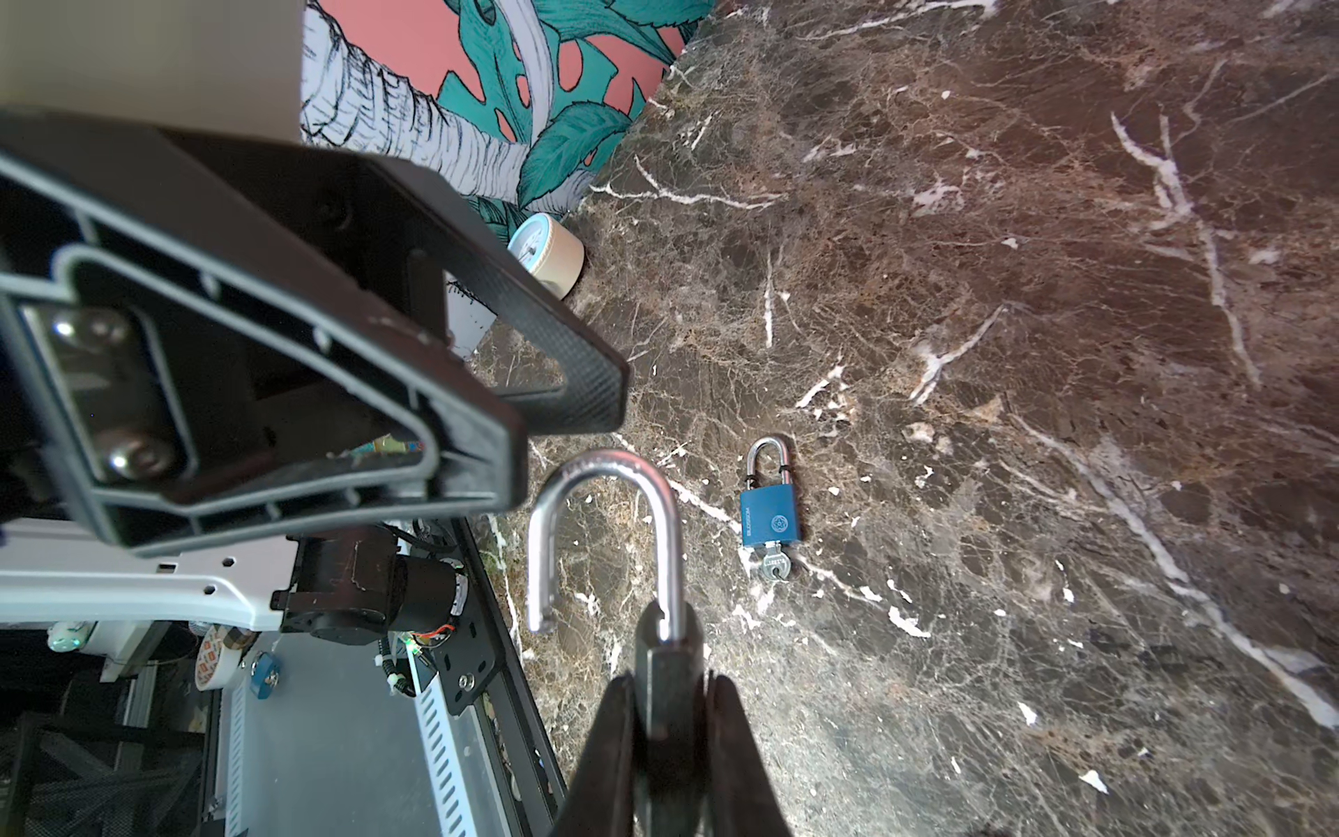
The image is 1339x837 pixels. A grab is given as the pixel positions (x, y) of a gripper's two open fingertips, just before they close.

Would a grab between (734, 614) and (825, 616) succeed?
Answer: No

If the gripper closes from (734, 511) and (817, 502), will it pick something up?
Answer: Yes

